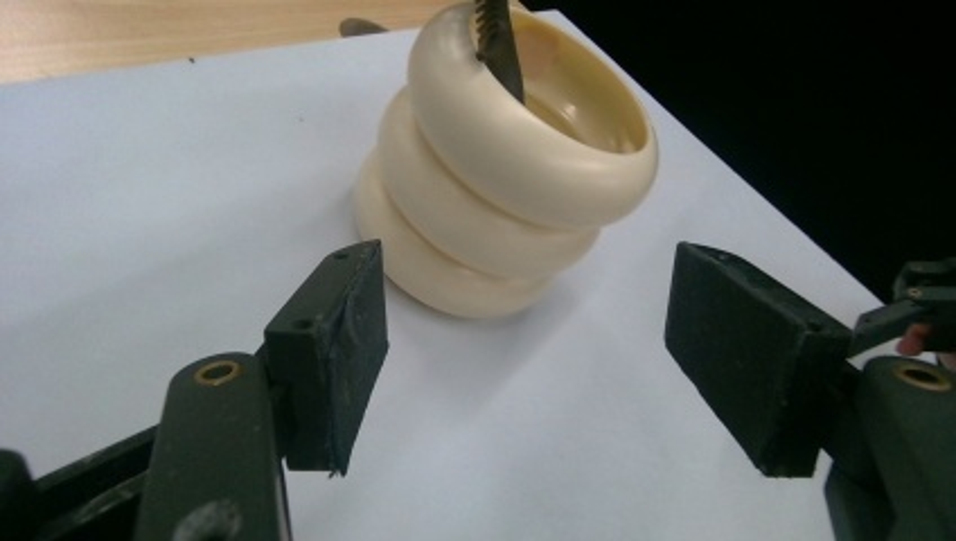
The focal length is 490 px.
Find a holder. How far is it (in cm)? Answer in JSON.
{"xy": [497, 192], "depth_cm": 16.1}
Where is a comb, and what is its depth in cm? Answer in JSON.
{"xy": [499, 43], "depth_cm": 15.9}
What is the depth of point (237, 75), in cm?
24.3
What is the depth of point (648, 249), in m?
0.332
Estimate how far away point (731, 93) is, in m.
0.858
